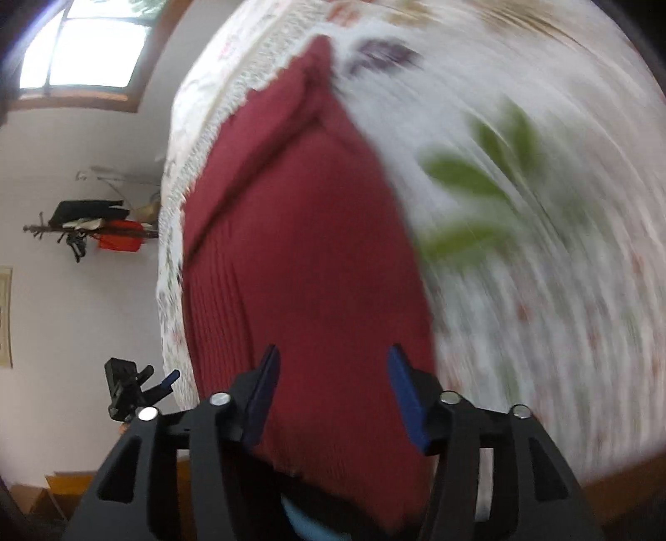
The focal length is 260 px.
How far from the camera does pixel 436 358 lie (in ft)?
0.459

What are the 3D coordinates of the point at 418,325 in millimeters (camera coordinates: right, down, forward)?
(52, 26, 149)

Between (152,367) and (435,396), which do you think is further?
(152,367)

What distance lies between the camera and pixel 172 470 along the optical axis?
0.046m

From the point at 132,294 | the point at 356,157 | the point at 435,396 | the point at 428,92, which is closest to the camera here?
the point at 435,396

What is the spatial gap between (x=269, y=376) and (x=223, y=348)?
28.3 cm

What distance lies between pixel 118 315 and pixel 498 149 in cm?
242.7

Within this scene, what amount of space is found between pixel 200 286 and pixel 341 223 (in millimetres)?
311

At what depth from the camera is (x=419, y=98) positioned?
0.429 ft

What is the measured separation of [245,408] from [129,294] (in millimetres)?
2397

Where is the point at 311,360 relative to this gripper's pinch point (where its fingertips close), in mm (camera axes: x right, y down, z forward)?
(-20, 28, 79)

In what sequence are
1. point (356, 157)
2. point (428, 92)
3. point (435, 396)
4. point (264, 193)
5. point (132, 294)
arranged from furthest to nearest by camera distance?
1. point (132, 294)
2. point (264, 193)
3. point (356, 157)
4. point (428, 92)
5. point (435, 396)

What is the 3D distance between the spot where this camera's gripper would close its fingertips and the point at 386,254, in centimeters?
7.0

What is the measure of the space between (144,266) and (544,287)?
8.449 ft

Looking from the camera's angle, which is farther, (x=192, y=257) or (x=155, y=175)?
(x=155, y=175)

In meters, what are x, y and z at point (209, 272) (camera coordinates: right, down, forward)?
(-0.187, -0.016, 0.355)

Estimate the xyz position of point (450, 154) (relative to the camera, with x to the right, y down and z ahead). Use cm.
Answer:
(6.6, -7.3, 12.2)

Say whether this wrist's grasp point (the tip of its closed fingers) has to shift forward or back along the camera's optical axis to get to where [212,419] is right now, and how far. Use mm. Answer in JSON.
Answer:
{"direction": "back", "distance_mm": 70}

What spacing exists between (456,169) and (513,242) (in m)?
0.051

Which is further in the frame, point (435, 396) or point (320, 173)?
point (320, 173)

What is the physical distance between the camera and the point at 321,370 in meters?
0.201

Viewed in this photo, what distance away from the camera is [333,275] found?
191mm

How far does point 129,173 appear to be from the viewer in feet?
5.984

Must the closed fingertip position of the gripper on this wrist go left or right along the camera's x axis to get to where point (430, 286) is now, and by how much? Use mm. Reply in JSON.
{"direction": "right", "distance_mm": 54}

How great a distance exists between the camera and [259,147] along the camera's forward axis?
0.873ft

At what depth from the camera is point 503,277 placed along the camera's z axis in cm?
10.6

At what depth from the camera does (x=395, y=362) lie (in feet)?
0.322
